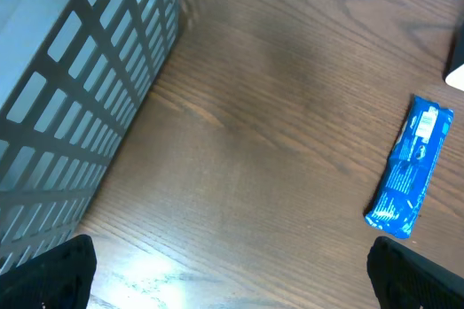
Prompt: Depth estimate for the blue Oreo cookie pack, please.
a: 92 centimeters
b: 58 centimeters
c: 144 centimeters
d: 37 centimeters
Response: d: 37 centimeters

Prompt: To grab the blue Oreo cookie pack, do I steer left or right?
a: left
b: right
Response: b: right

